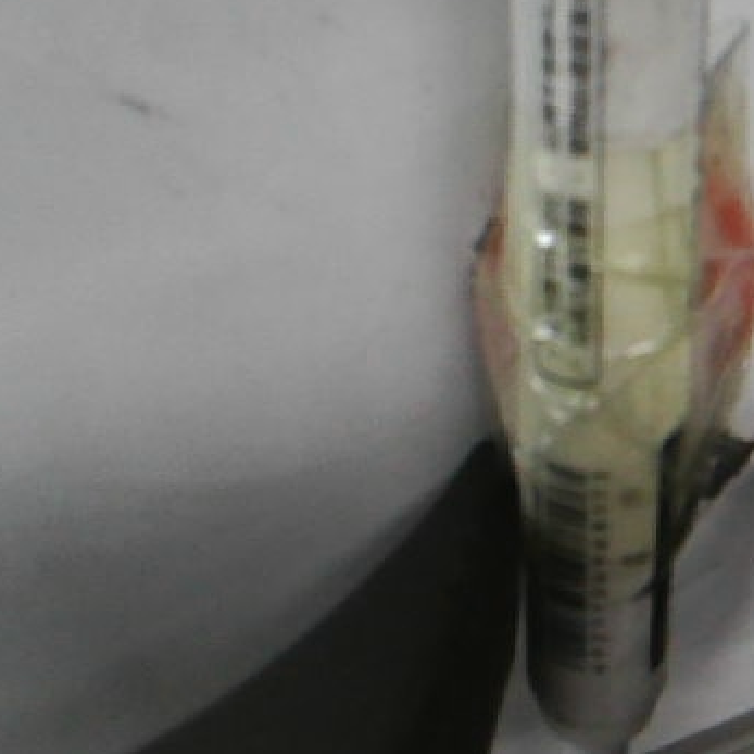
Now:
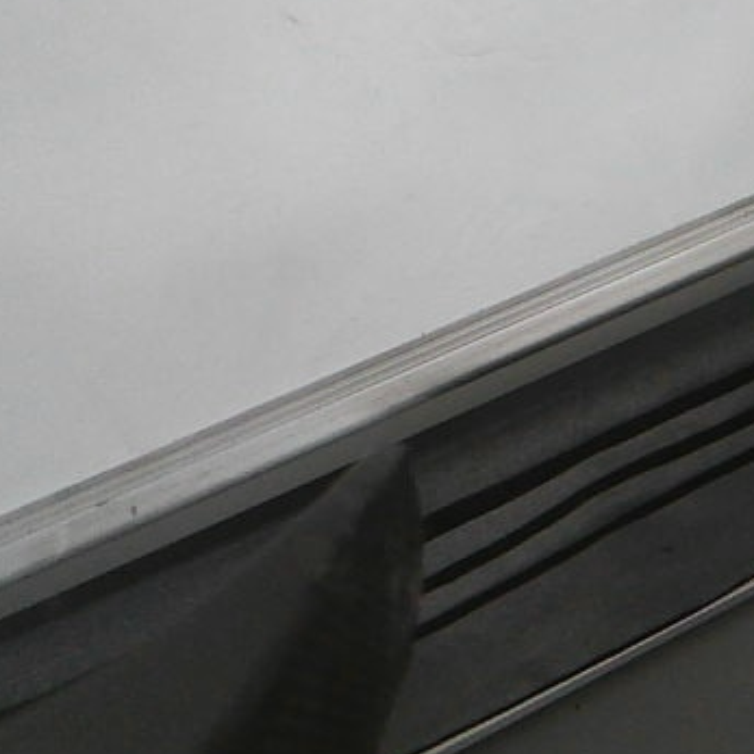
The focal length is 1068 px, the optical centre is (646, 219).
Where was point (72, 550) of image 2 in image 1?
out of view
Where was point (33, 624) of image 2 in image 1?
out of view
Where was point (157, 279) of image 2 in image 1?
out of view
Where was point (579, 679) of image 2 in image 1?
out of view
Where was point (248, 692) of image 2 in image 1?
on the gripper
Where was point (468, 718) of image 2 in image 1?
out of view
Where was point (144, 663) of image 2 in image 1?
on the gripper
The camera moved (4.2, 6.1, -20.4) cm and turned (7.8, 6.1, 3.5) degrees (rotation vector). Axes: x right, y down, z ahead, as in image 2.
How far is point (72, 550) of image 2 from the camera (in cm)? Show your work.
Match in image 1: out of view, so can't triangulate
Estimated depth: about 30.7 cm
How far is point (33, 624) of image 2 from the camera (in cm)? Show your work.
Match in image 1: out of view, so can't triangulate
Estimated depth: about 38.9 cm
